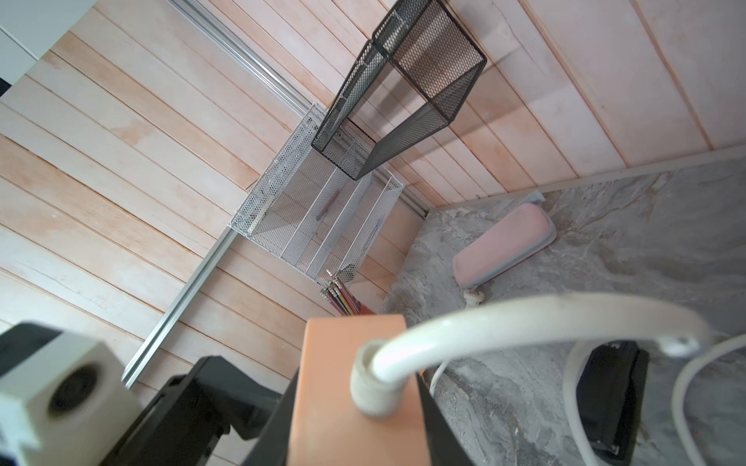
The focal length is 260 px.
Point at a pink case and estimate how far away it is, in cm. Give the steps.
Position in the image: (524, 232)
Edge pixels: (490, 228), (512, 266)
Span in pixels = sqrt((512 - 490)^2 + (266 - 228)^2) = 44 px
Actual span: about 7.1 cm
Distance from the camera = focal length * actual span / span in pixels = 260 * 7.1 / 44 = 42.0 cm
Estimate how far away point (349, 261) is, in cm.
65.8
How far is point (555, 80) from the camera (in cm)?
36.1
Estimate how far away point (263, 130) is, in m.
0.70
